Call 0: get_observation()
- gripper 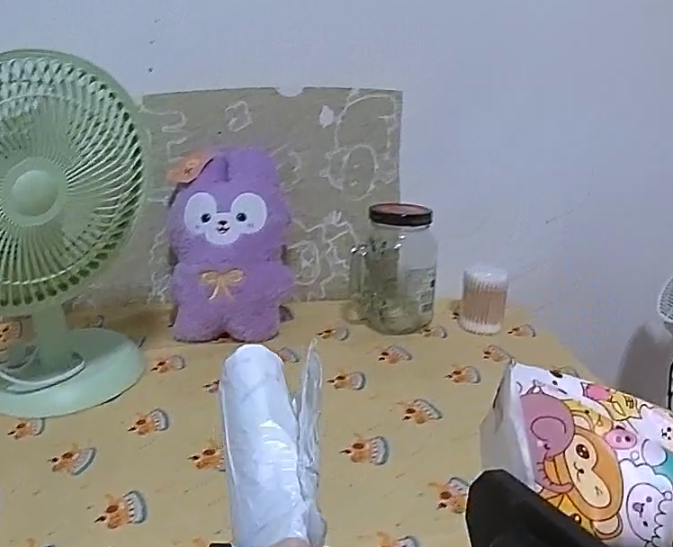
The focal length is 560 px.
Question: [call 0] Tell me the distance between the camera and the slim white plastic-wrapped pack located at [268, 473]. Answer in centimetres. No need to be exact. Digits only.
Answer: 11

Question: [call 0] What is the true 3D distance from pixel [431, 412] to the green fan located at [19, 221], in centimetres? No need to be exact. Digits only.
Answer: 37

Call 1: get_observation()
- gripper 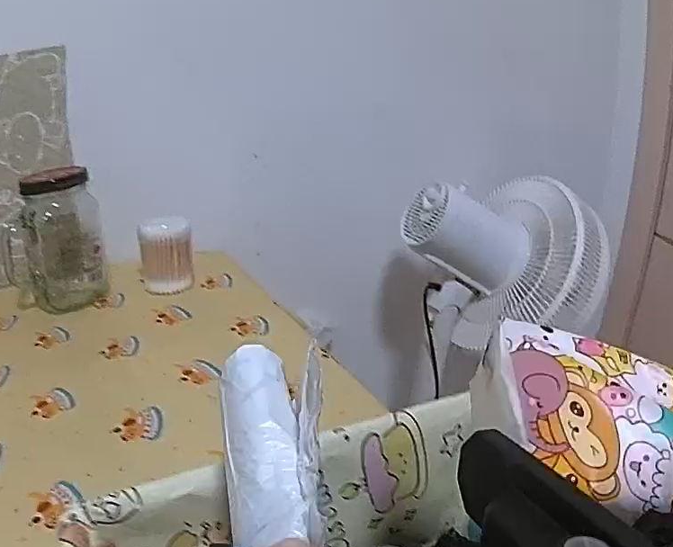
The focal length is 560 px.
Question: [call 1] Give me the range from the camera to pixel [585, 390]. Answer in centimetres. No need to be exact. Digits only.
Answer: 11

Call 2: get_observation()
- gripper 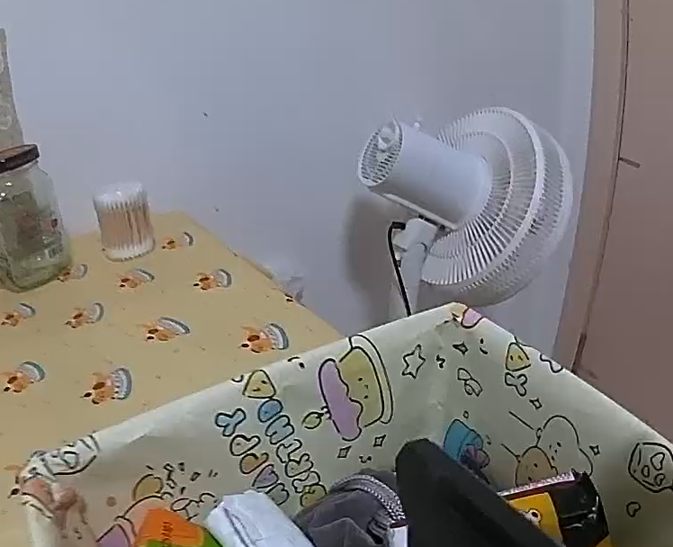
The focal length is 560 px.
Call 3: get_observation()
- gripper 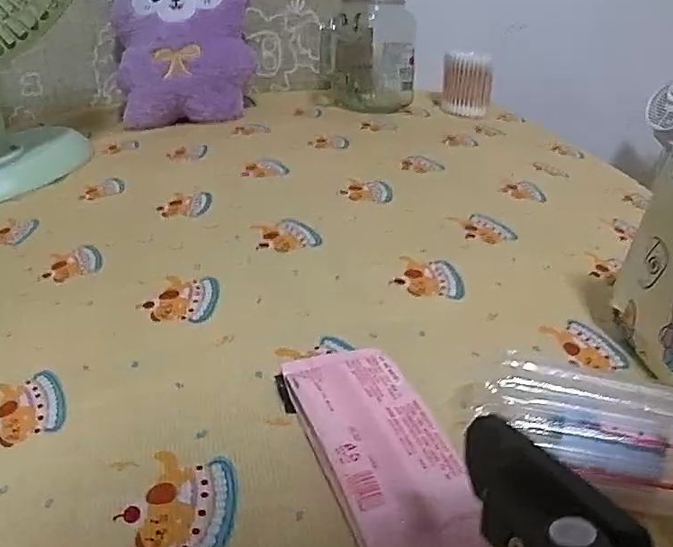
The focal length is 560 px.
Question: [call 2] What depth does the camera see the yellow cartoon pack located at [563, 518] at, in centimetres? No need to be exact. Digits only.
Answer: 16

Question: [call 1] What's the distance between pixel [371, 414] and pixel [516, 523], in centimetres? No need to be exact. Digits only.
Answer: 31

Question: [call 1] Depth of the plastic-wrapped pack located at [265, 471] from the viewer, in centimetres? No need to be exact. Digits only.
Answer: 11

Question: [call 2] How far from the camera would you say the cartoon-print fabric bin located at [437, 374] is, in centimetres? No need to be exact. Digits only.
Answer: 25

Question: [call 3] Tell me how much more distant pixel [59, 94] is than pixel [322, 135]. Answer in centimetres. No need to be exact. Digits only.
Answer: 9

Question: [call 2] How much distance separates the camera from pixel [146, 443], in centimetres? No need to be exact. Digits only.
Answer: 17

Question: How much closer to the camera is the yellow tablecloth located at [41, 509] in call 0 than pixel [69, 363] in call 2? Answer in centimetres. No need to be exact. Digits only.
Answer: 5

